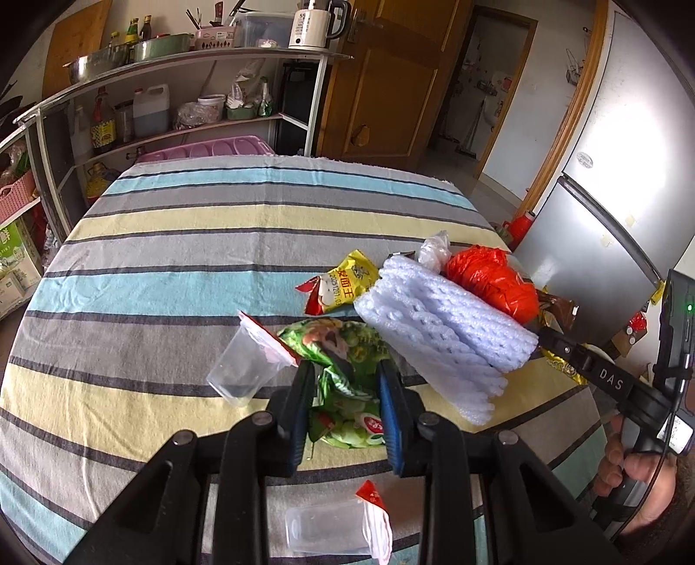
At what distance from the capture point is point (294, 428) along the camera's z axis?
0.08 meters

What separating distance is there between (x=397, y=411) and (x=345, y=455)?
7.1 centimetres

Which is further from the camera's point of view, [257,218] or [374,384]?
[257,218]

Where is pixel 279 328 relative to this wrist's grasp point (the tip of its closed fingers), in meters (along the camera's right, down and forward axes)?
(-0.043, -0.015, 0.046)

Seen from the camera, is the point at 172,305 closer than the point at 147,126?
Yes

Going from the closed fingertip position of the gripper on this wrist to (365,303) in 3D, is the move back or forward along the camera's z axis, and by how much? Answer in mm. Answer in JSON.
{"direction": "forward", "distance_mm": 31}

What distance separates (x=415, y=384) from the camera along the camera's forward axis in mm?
168

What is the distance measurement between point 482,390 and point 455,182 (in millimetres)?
2269

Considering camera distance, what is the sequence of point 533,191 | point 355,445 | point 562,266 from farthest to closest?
1. point 533,191
2. point 562,266
3. point 355,445

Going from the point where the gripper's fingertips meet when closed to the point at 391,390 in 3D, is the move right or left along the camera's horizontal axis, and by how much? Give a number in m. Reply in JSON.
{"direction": "right", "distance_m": 0.018}

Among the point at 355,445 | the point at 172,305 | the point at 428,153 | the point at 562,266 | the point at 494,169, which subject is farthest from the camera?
the point at 428,153

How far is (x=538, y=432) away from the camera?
153mm

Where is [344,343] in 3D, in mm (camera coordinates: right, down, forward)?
(0, 20, 119)

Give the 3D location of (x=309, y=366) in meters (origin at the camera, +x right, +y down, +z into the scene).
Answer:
(-0.014, 0.028, 0.109)

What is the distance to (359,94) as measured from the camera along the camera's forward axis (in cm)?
96.6

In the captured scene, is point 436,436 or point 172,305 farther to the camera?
point 172,305

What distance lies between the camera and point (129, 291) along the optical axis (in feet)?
0.54

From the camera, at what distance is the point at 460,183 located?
1993mm

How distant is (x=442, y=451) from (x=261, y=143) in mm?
1100

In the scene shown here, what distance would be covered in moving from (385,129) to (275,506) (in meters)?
1.51

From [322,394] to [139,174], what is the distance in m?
0.41

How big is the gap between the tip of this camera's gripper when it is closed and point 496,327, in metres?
0.09

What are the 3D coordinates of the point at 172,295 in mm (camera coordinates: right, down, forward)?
(-130, -2, 173)

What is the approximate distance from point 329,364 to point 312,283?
88mm

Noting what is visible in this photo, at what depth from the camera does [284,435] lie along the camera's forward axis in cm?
7.3

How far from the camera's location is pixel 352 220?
0.28 m

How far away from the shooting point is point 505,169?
1.97 meters
